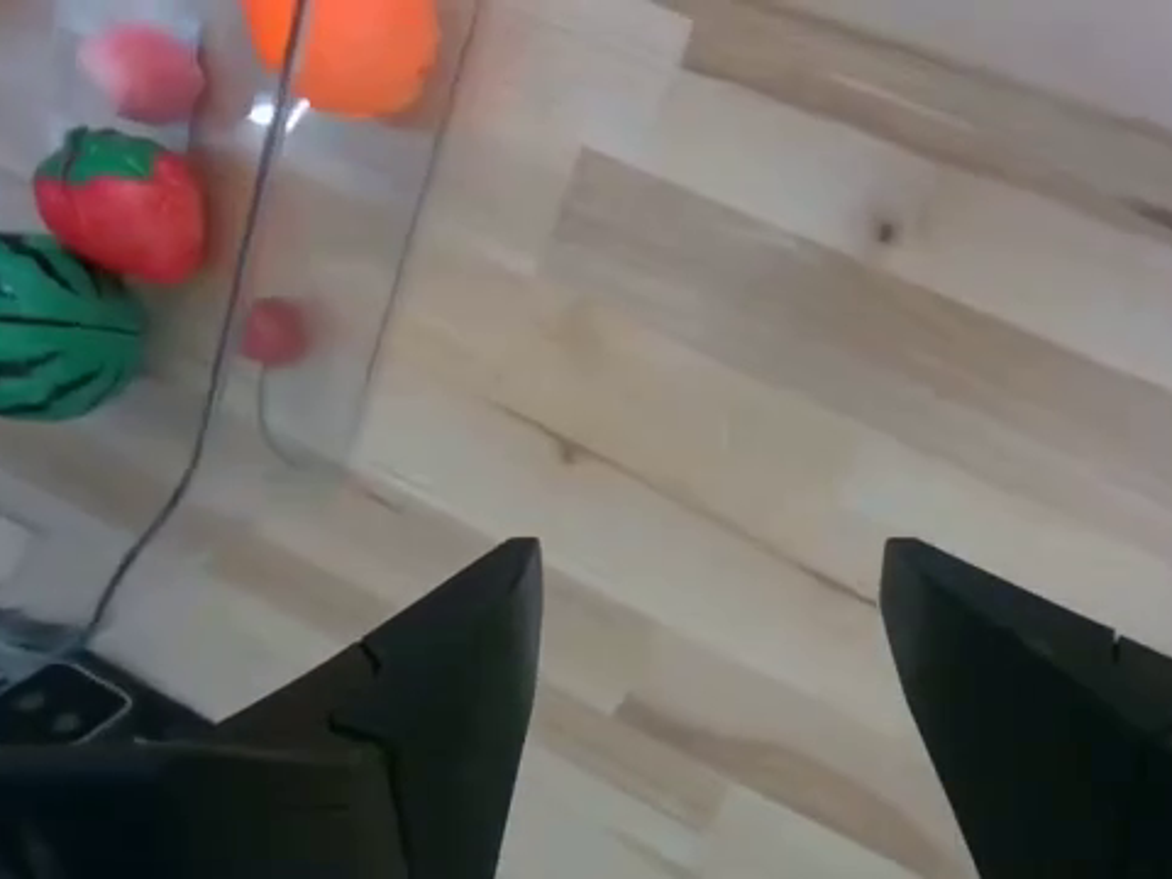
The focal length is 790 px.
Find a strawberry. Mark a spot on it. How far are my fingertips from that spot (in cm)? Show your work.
Where the fingertips would meet: at (732, 571), depth ≈ 10.9 cm
Strawberry: at (115, 186), depth ≈ 23.3 cm
Forward = object depth - fingertip depth = 23.3 - 10.9 = 12.4 cm
Right of the fingertips ≈ -17.2 cm
Down from the fingertips ≈ -9.3 cm
Straight-line distance = √(forward² + right² + down²) = √(12.4² + (-17.2)² + (-9.3)²) = 23.2 cm
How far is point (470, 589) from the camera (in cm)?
8.6
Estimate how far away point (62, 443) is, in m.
0.319
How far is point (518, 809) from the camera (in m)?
0.308
